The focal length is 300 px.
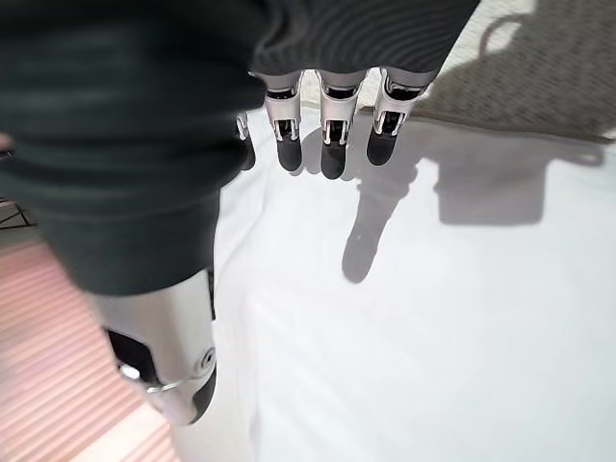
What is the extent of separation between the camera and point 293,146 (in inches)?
6.96

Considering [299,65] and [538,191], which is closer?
[299,65]

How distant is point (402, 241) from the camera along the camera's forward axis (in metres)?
0.21

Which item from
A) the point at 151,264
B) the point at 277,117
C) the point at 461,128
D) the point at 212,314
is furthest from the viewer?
the point at 461,128

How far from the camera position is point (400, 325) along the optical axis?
0.649 feet

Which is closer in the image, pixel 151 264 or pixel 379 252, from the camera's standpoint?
pixel 151 264

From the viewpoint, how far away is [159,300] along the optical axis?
6.4 centimetres

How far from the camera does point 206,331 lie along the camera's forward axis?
0.08 metres

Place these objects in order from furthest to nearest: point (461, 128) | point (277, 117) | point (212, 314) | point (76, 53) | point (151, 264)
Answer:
point (461, 128) > point (277, 117) > point (212, 314) > point (151, 264) > point (76, 53)

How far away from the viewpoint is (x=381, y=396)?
194 millimetres

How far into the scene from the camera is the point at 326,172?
18.1cm

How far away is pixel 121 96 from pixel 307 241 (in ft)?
0.72

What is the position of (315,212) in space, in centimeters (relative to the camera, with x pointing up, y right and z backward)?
(2.9, 1.9, -25.8)

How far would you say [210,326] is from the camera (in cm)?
7.9

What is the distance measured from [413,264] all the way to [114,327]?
18.0cm

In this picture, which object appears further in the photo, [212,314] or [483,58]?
[483,58]

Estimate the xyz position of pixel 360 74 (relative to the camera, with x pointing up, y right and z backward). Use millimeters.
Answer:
(71, 28, -127)

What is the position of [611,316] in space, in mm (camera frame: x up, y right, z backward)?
(-34, 152, -143)

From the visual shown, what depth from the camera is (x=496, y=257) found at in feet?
0.58

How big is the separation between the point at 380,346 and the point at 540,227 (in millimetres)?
115

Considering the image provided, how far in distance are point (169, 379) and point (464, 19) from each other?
0.11 m

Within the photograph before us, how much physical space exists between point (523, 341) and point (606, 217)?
0.08 m

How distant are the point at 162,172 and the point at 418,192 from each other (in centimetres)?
19.6
